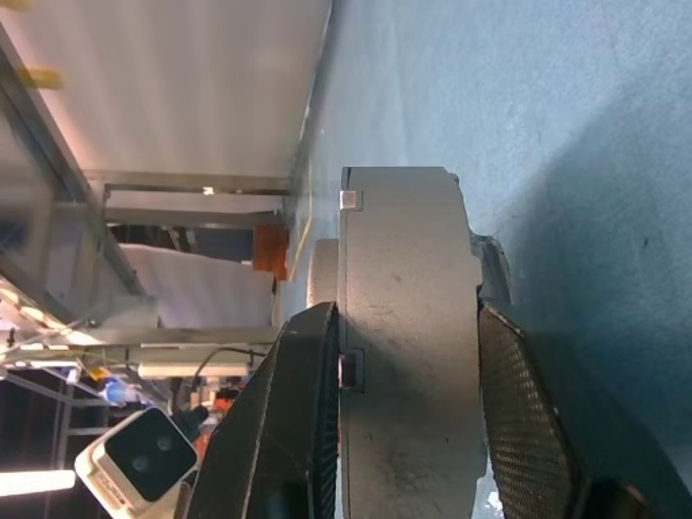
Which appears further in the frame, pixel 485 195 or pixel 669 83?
pixel 485 195

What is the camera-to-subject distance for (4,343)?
2.792 feet

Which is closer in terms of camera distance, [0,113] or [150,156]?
[0,113]

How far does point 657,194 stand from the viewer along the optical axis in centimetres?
11.8

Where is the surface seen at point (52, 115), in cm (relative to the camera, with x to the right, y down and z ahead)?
(-45.0, -22.0, 81.0)

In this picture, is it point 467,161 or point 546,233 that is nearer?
point 546,233

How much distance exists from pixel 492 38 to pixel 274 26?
548mm

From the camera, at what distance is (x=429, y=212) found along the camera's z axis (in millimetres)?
104

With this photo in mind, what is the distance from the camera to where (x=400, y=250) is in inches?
3.85

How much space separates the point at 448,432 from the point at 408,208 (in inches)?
1.66

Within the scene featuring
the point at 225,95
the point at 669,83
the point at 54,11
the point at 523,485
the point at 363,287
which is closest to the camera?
the point at 523,485

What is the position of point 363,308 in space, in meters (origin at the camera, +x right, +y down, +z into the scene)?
(0.003, 0.008, 0.093)

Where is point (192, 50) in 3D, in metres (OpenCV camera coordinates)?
(-0.209, -0.286, 0.727)

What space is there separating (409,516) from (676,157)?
0.092 metres

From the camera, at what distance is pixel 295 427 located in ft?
0.218

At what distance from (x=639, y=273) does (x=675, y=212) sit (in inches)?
0.62

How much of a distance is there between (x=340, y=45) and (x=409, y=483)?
20.94 inches

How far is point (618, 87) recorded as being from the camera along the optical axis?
13.2cm

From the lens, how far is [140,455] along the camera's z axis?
0.918 ft

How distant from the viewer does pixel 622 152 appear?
0.130m

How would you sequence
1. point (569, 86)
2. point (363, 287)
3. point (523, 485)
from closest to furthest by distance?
point (523, 485) < point (363, 287) < point (569, 86)

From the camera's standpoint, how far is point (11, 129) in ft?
2.338
